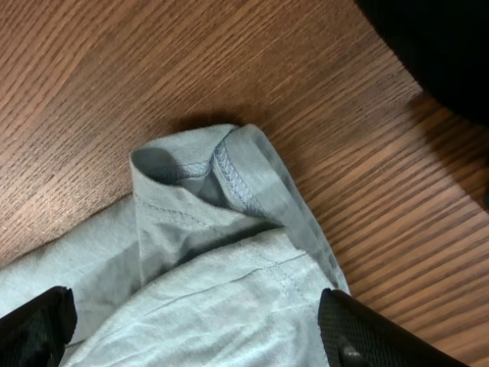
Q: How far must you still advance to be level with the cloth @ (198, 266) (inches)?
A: 2.5 inches
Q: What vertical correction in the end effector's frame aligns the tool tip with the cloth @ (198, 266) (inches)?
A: down by 1.5 inches
